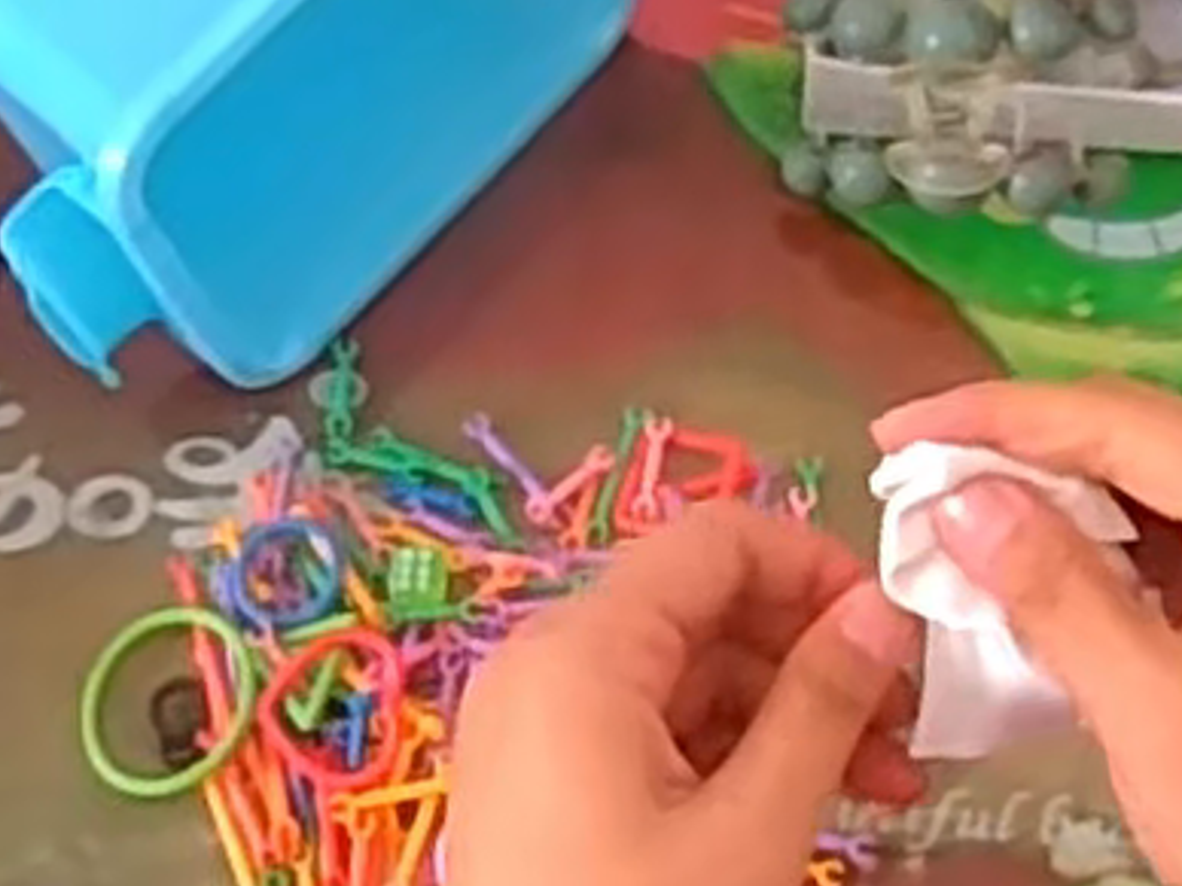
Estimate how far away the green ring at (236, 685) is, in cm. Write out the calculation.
Edge pixels: (169, 605), (169, 800)
Real size ≈ 5.1 cm
Apparent size = 800 - 605 = 195 px
Focal length ≈ 2040 px
Distance = focal length × real size / apparent size = 2040 × 5.1 / 195 = 53.4 cm
